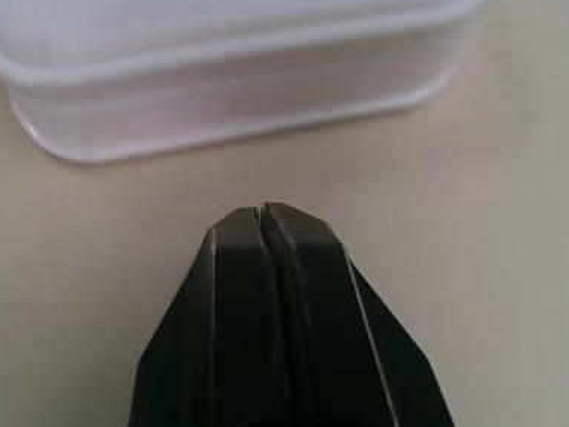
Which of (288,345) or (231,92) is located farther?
(231,92)

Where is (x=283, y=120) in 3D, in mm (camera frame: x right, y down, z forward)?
(0, -18, 112)

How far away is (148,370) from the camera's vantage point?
0.209 feet

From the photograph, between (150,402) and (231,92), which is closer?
(150,402)

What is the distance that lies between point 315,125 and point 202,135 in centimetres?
2.2

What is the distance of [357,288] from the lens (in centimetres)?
7.0

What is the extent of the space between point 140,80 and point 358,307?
50 mm

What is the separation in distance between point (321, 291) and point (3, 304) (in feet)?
0.201

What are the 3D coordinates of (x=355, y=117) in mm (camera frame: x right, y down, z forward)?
(14, -19, 117)

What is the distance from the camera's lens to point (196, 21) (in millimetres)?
88

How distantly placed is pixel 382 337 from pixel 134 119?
58 millimetres

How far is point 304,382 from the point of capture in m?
0.059

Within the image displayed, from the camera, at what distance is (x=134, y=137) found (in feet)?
0.345

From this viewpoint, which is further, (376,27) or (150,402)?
(376,27)

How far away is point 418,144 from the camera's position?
11.8cm

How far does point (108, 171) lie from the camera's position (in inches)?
4.32

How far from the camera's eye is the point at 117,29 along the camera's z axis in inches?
3.45

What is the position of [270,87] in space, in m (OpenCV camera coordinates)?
(-0.003, -0.022, 0.101)

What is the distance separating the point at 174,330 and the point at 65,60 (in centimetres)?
4.6

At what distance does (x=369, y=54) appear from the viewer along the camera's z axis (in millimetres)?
101

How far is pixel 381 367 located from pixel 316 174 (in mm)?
56
